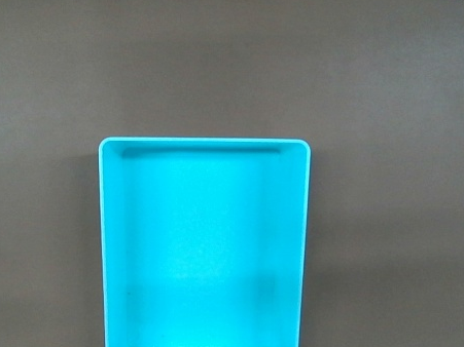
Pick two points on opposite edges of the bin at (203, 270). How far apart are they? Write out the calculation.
Physical size ≈ 24.2 cm
Opposite edges: (102, 265), (304, 265)
Size in pixels = 304 - 102 = 202 px
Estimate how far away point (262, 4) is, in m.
0.52
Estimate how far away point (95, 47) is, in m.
0.52
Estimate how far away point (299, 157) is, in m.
0.47
